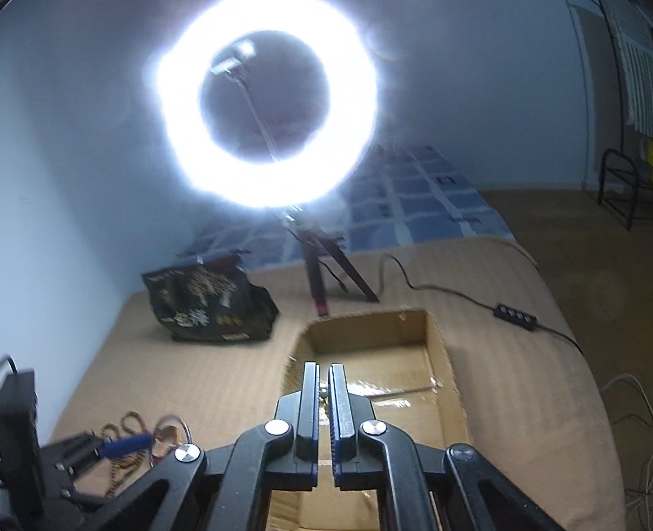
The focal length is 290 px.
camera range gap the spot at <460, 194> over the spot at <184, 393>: 0.398 meters.
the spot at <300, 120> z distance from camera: 0.287 meters.
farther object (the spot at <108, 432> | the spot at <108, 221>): The spot at <108, 221>.
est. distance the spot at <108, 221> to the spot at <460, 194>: 1.029 meters.
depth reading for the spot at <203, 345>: 0.474 meters.
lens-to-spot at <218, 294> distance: 0.433 meters.
